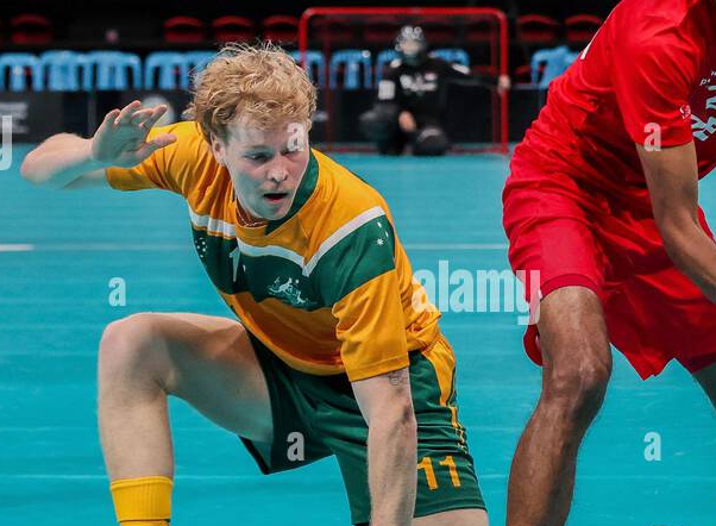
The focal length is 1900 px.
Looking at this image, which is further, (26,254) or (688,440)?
(26,254)

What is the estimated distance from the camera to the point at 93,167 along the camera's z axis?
3905 millimetres

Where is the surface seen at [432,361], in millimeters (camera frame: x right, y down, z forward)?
(162, 214, 4137)

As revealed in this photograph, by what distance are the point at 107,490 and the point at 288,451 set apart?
1288 millimetres

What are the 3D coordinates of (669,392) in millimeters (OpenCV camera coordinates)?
(1109, 459, 6720)

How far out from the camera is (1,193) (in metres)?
15.4

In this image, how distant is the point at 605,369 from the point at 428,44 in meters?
16.2

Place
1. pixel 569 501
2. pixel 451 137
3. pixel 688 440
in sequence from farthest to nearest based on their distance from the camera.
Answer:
pixel 451 137
pixel 688 440
pixel 569 501

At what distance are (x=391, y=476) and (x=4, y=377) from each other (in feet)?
12.5

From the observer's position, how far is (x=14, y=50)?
22.1 metres

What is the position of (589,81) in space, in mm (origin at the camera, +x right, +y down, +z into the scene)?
(472, -370, 3878)

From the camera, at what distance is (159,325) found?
4.03 metres

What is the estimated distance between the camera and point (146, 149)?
154 inches

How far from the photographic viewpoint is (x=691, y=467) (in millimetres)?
5441

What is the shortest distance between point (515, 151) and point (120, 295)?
17.6ft

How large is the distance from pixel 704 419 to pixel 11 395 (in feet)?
7.92

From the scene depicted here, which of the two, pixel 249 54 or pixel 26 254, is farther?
pixel 26 254

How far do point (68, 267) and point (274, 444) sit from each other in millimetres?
6339

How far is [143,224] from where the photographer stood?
1289cm

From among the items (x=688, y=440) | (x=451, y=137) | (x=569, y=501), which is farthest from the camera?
(x=451, y=137)

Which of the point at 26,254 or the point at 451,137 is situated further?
the point at 451,137

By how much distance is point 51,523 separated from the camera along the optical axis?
495 centimetres

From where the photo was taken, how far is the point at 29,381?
22.9ft
